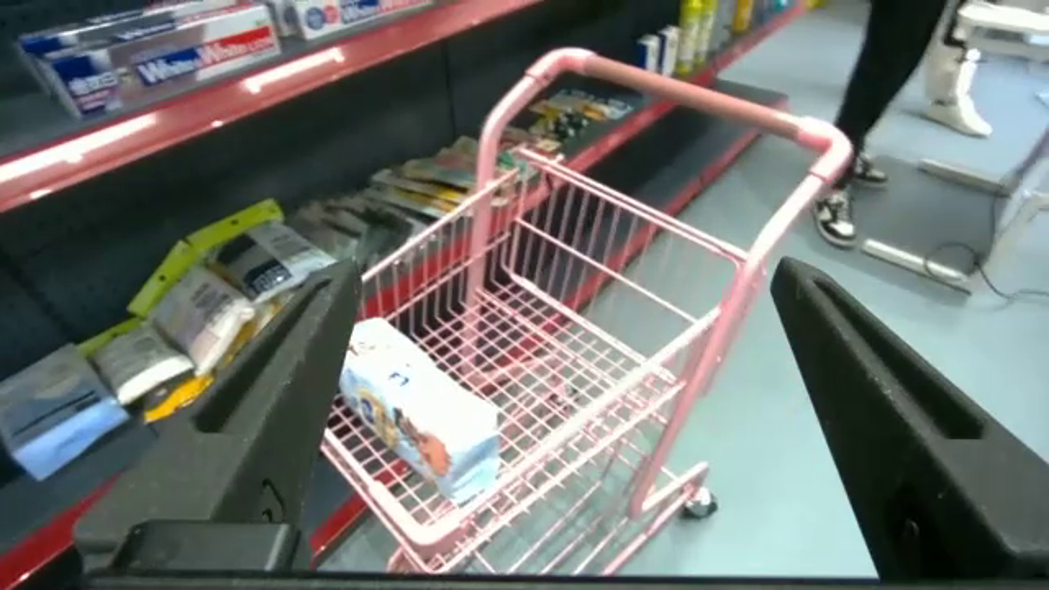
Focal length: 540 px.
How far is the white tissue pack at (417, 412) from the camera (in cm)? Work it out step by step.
Real span ~ 10.1 cm
Endpoints: (388, 445), (448, 377)
Span in the image = sqrt((448 - 388)**2 + (445 - 377)**2) = 91 px
Depth = focal length * real span / span in the image = 540 * 10.1 / 91 = 59.9 cm
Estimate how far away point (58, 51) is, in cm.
53.8
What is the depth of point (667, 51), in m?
1.477
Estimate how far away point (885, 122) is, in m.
2.281
